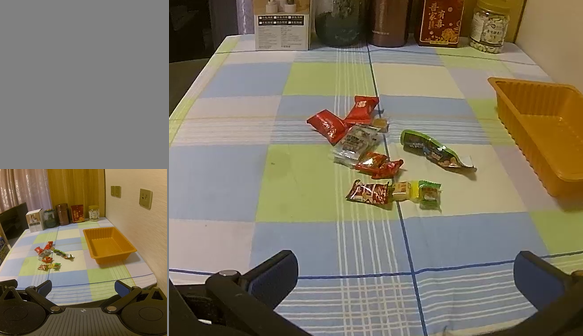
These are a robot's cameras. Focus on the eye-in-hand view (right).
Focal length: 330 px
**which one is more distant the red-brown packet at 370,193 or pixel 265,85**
I'd go with pixel 265,85.

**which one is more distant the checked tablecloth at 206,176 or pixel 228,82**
I'd go with pixel 228,82.

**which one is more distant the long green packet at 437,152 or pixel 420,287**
I'd go with the long green packet at 437,152.

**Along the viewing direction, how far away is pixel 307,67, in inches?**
Estimated at 26.8 in.

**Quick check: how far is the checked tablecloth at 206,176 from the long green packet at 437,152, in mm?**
That's roughly 324 mm.

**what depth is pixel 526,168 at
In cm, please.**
I'd estimate 47.7 cm.

